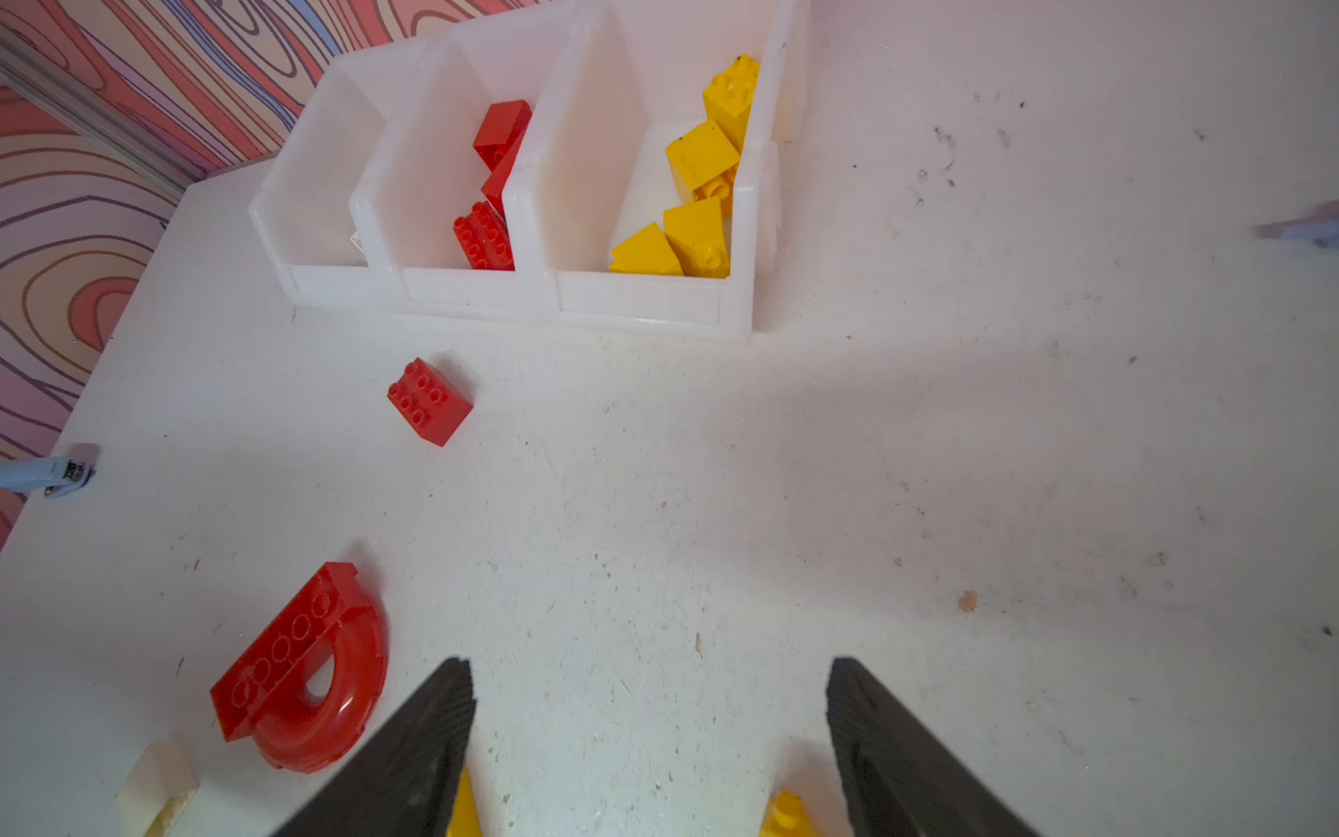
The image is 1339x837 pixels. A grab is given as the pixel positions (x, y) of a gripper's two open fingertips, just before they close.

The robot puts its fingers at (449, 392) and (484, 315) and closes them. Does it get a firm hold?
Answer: No

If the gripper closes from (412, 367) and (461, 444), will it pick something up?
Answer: Yes

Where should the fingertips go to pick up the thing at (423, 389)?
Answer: [[408, 438], [462, 370]]

